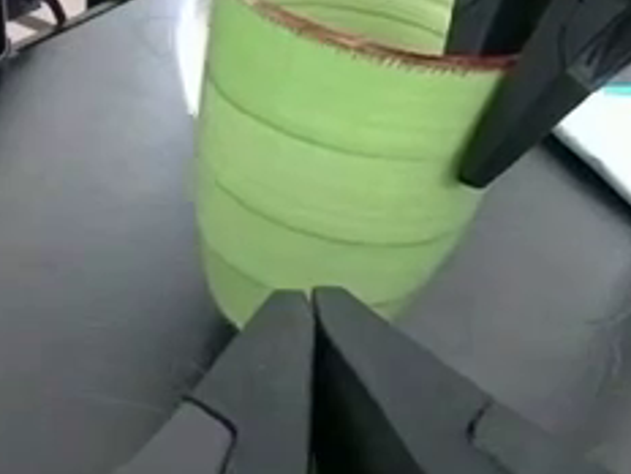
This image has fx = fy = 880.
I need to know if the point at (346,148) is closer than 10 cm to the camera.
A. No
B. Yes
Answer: A.
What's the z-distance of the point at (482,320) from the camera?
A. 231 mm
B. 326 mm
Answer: B.
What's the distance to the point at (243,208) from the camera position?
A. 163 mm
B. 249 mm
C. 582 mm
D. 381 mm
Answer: B.
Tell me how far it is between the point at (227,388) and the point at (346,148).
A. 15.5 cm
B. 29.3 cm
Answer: A.
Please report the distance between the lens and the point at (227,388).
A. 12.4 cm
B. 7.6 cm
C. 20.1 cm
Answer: B.
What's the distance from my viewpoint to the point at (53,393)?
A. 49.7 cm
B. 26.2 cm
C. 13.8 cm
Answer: B.
